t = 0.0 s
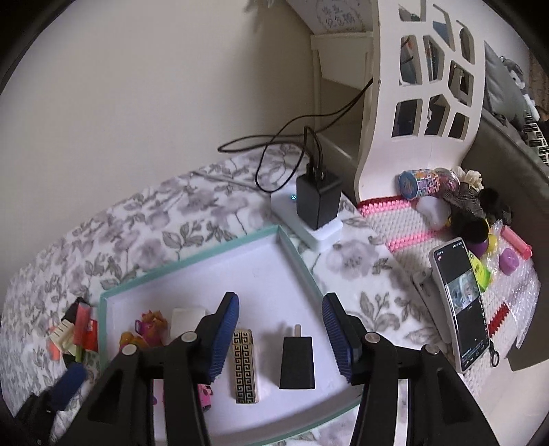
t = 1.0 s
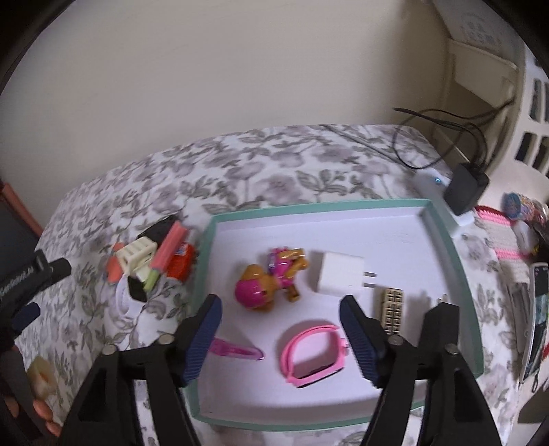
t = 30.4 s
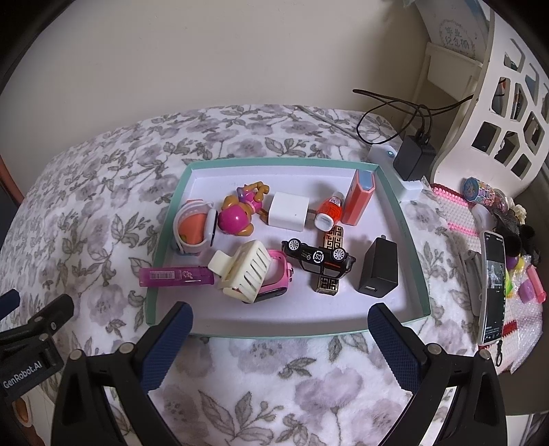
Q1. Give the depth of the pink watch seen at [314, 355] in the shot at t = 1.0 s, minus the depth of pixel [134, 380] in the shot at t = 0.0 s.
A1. 13.4 cm

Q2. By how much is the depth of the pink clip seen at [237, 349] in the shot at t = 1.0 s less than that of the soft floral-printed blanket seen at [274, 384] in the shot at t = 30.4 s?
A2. 3.4 cm

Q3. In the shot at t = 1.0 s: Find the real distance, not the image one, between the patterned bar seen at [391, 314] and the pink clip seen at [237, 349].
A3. 14.4 cm

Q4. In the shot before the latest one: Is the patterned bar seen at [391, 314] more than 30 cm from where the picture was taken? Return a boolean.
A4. false

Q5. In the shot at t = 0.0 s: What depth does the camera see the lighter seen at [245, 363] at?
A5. 18.4 cm

